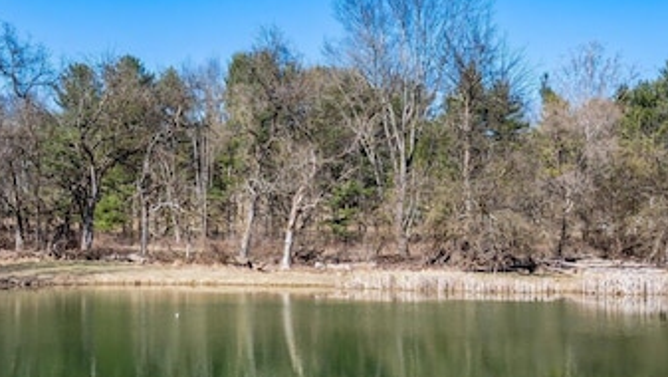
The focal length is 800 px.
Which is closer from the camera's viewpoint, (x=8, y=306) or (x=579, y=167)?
(x=8, y=306)

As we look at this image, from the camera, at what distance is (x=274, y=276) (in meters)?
28.7

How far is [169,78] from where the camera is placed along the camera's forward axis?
41.7m

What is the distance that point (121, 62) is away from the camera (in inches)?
1598

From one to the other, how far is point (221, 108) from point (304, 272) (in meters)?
14.0

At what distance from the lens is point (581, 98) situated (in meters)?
43.7

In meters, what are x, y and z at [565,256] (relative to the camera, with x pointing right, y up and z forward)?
(8.95, -2.71, 32.26)

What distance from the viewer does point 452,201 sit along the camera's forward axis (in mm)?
30693

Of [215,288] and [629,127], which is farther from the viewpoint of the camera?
[629,127]

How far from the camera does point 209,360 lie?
591 inches

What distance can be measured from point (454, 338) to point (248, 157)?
1953 centimetres

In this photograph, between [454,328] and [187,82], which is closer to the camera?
[454,328]

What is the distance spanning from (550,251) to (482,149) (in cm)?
667

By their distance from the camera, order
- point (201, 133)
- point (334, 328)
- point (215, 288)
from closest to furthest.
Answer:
1. point (334, 328)
2. point (215, 288)
3. point (201, 133)

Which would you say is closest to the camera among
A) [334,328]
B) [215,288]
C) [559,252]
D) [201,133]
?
[334,328]

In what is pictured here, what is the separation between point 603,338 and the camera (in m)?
17.6

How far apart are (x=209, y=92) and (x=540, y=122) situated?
54.1 feet

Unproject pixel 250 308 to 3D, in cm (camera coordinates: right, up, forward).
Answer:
(-236, -339, 2241)

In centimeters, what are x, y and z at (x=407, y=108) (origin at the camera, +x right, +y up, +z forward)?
(326, 361, 3751)

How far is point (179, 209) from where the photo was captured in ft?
118

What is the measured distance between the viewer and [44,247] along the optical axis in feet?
120

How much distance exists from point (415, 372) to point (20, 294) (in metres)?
15.9

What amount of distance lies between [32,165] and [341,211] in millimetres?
14526
